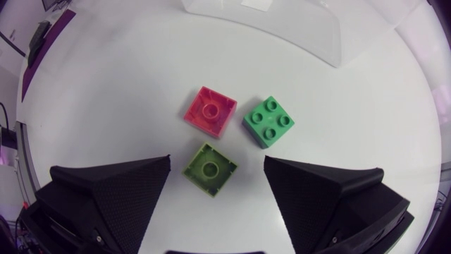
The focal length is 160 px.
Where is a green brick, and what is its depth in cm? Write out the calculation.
Pixel: (210, 168)
Edges: (193, 158), (226, 181)
Span in the image = √((226 − 193)² + (181 − 158)²) = 40 px
Real span ≈ 3.0 cm
Depth = focal length × real span ÷ span in the image = 160 × 3.0 ÷ 40 = 12.0 cm
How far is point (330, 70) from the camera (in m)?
0.154
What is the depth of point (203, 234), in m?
0.118
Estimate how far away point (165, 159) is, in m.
0.105
